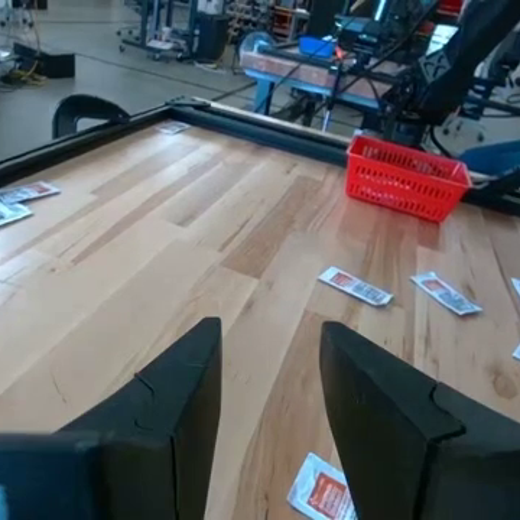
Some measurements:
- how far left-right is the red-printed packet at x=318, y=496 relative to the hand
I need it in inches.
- Right: 1.2 in.
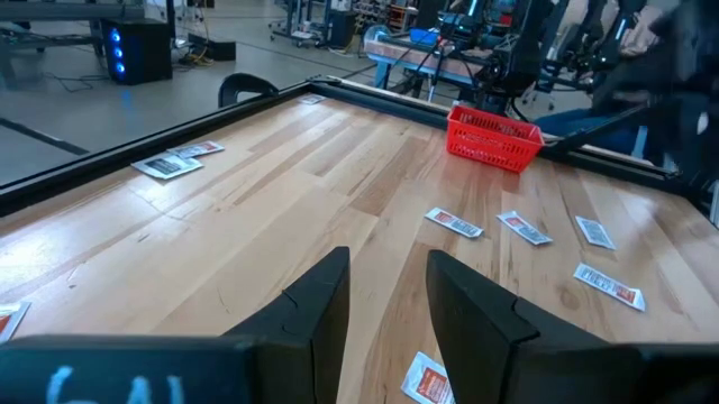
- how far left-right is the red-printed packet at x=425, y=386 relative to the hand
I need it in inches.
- Right: 1.2 in.
